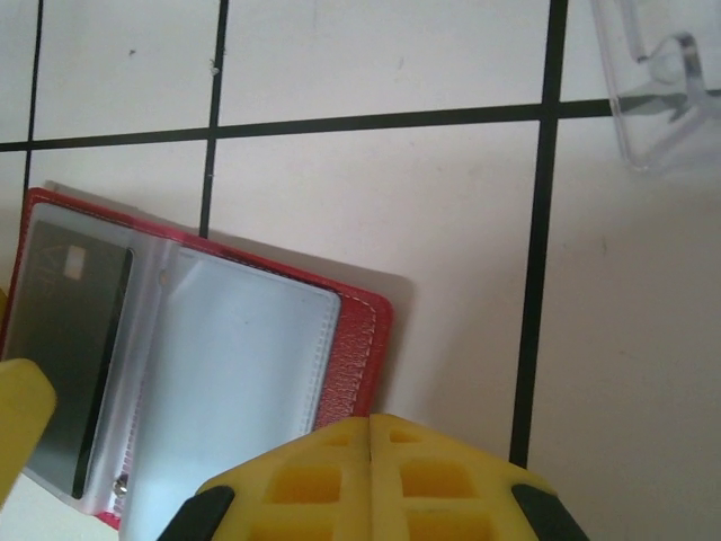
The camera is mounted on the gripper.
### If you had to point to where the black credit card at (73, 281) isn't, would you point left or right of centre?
right

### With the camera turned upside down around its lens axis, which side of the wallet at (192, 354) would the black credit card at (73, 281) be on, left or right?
right

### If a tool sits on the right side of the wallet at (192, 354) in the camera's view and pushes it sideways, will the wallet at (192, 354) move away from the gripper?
yes

